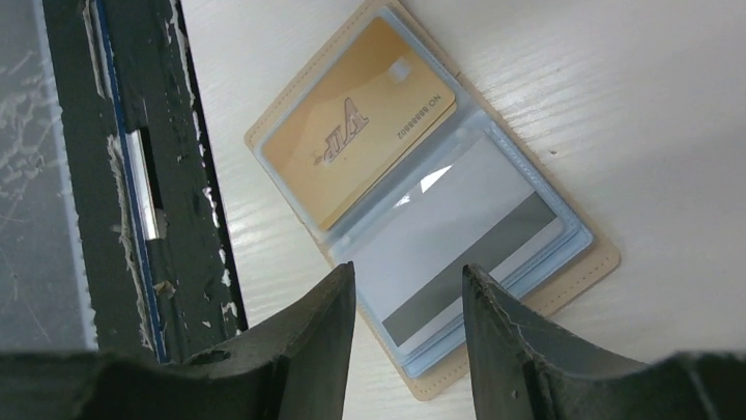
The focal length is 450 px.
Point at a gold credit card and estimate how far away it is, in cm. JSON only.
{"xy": [379, 100], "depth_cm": 19.6}
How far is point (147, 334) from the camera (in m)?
0.26
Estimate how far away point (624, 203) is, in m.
0.17
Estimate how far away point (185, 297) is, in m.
0.25
